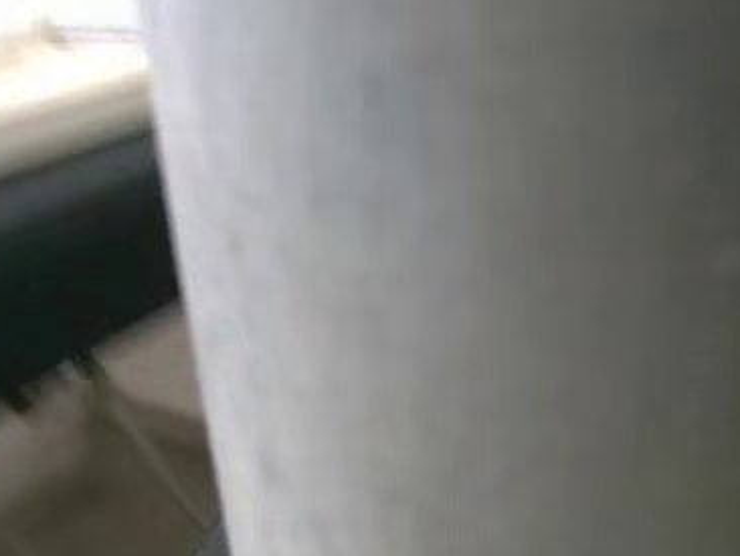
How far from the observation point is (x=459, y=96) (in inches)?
1.91

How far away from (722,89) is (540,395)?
0.021 metres

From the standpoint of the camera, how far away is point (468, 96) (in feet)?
0.159

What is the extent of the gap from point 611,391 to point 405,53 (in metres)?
0.024

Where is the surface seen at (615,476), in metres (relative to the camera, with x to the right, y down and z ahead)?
(0.016, 0.013, 0.050)

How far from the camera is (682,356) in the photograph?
49mm

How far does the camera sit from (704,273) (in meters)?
0.048

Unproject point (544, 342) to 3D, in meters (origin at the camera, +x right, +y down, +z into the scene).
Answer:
(0.011, 0.004, 0.050)

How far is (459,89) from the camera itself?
0.159 ft

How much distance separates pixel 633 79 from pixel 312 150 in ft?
0.064

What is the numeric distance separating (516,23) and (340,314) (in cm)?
2.0

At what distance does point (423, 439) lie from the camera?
5.3 centimetres

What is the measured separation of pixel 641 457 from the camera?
5.0 cm

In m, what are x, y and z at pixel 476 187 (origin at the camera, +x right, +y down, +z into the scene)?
(0.006, -0.005, 0.049)

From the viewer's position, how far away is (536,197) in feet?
0.159

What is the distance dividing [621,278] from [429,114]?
0.049 feet

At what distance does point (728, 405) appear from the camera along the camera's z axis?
0.049m
